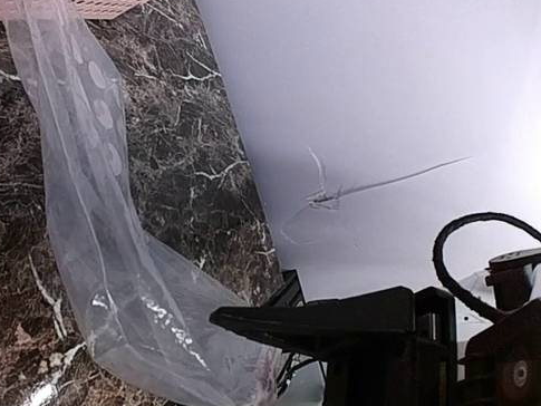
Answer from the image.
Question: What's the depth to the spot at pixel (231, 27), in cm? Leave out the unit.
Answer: 75.1

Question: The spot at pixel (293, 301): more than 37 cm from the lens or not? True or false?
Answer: true

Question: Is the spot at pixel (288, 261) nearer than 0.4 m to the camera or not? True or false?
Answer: false

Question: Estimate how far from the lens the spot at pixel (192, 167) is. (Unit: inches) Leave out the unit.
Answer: 20.1

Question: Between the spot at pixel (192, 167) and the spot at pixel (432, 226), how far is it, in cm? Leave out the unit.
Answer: 45.7

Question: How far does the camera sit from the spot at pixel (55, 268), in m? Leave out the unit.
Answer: 0.264

